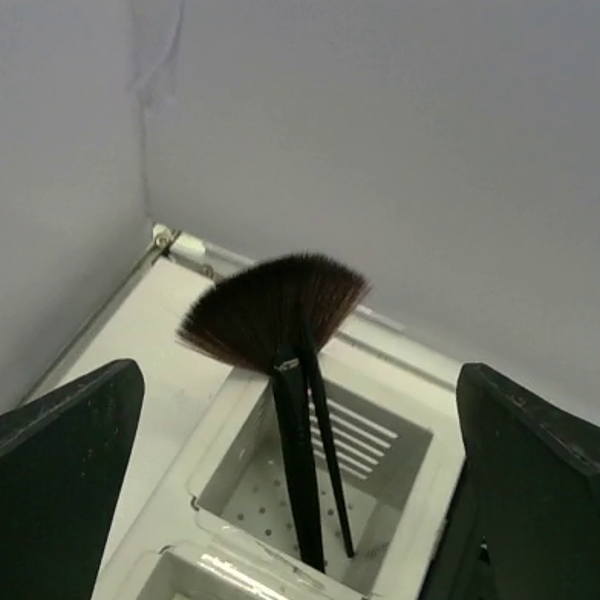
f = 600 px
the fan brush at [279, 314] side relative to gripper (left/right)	left
